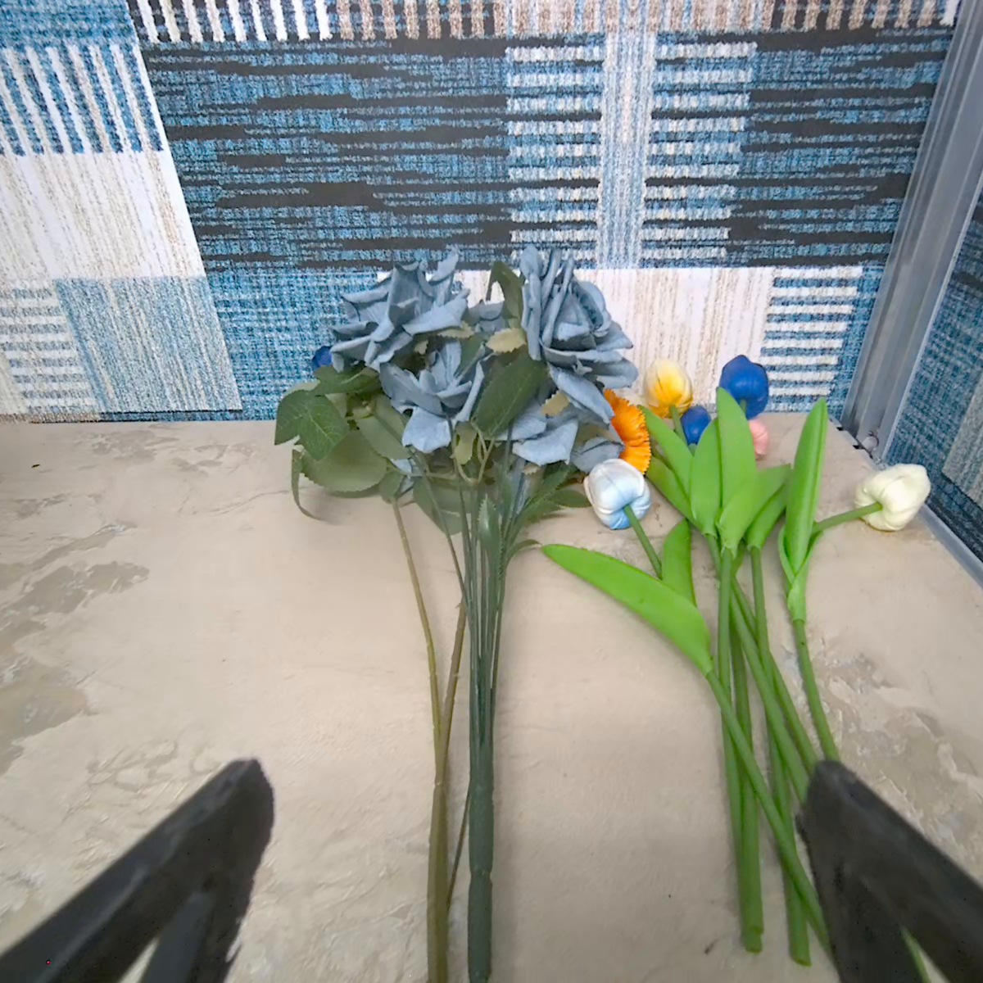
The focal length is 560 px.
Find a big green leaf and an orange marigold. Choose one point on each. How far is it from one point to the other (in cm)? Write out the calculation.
Big green leaf: pixel (514, 383), depth: about 29.8 cm
Orange marigold: pixel (628, 421), depth: about 37.0 cm
Difference in the image plane: about 7.5 cm
Depth difference = 37.0 - 29.8 = 7.2 cm
Total distance = sqrt(difference in the image plane^2 + depth difference^2) = sqrt(7.5^2 + 7.2^2) = 10.4 cm
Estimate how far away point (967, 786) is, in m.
0.217
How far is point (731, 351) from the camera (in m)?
0.484
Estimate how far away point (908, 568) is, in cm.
31.5
